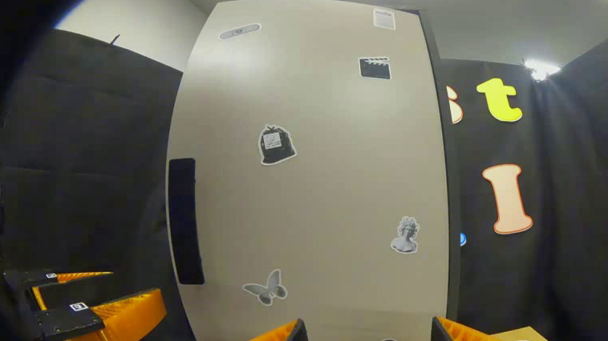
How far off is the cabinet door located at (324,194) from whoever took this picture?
28.5 centimetres.

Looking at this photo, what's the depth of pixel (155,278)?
77.3 centimetres.

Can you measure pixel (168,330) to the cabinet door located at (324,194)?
95.8 centimetres.

